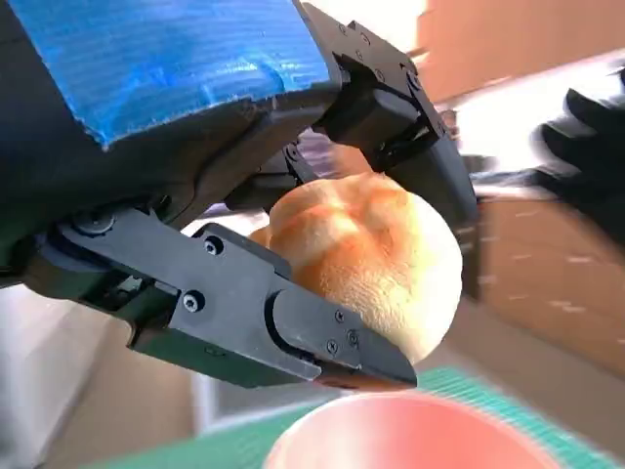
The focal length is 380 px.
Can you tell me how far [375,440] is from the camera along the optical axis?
330 mm

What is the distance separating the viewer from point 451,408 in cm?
32.4

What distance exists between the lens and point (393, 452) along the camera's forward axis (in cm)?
32.8

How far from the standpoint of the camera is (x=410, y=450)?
0.325 m

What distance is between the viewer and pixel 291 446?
276 millimetres

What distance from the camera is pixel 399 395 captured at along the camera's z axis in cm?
34.0

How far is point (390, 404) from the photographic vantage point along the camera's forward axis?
338 mm

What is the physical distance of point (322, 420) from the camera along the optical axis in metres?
0.313

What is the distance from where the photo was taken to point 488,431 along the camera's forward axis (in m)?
0.299
